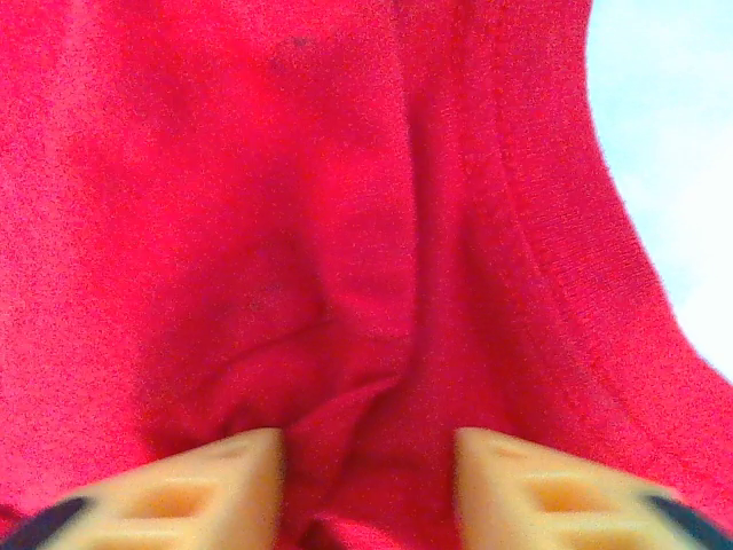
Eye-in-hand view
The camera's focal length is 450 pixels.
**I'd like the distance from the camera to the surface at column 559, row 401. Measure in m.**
0.086 m

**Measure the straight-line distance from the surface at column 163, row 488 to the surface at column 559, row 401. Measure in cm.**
7.1 cm

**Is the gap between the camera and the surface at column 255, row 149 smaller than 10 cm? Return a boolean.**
true

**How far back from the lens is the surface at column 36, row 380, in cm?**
8.6 cm

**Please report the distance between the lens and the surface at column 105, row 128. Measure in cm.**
8.1 cm

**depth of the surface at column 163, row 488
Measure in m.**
0.070 m

